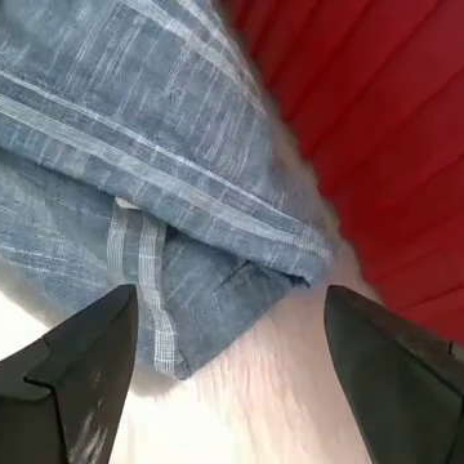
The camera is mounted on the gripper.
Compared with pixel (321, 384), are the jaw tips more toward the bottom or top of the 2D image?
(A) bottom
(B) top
(B) top
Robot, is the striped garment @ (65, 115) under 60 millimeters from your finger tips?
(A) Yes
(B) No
(B) No
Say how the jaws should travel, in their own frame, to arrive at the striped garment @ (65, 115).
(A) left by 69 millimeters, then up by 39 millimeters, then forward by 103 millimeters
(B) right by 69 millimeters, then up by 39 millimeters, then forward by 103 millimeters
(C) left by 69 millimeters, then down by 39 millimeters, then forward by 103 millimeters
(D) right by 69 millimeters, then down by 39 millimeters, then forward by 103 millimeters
(A) left by 69 millimeters, then up by 39 millimeters, then forward by 103 millimeters
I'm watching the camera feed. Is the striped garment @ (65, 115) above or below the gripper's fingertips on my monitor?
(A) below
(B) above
(B) above
